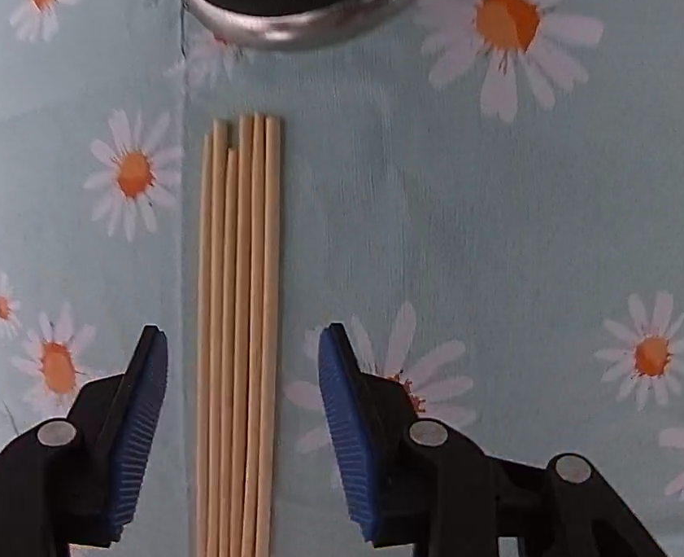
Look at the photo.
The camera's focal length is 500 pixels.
- Would the point at x=220, y=54 be more than 9 cm from the camera in this shot?
(A) Yes (B) No
- (A)
- Would the point at x=106, y=406 be more than 15 cm from the camera in this shot?
(A) No (B) Yes
- (A)
- Would the point at x=25, y=391 be more than 8.9 cm from the camera in this shot?
(A) Yes (B) No
- (A)
- Would the point at x=629, y=69 be more than 7 cm from the camera in this shot?
(A) No (B) Yes
- (B)
